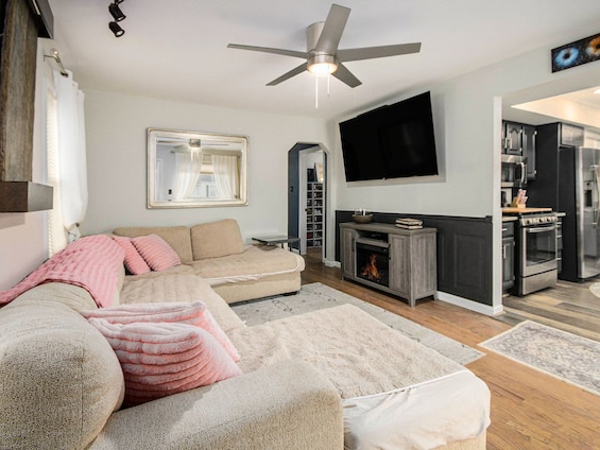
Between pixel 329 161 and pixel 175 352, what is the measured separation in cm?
493

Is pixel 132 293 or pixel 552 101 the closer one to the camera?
pixel 132 293

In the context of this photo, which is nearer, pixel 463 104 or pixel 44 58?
pixel 44 58

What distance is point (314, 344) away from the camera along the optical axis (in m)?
1.50

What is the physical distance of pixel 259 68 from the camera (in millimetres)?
3161

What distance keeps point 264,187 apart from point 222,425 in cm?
431

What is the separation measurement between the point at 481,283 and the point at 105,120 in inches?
182

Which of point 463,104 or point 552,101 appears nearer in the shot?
point 463,104

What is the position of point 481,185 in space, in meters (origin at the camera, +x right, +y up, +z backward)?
(1.87, 0.41, -3.26)

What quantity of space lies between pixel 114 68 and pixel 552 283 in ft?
18.4

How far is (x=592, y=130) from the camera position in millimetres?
5023

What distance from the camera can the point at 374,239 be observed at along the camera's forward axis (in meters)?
4.20

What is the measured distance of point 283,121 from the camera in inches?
197

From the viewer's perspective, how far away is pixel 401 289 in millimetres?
3616

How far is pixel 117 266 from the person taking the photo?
8.03 feet

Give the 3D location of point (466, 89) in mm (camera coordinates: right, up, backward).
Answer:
(1759, 1427, -3345)

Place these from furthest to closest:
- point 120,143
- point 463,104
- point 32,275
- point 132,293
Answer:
point 120,143, point 463,104, point 132,293, point 32,275

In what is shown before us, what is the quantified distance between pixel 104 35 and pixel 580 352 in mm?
4369

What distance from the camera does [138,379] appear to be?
2.87 feet

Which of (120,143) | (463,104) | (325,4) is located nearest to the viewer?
(325,4)

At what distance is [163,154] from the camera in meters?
4.24

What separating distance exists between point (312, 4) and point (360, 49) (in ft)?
1.35

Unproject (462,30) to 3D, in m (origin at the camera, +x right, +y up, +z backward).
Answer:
(1.24, 1.48, -2.42)
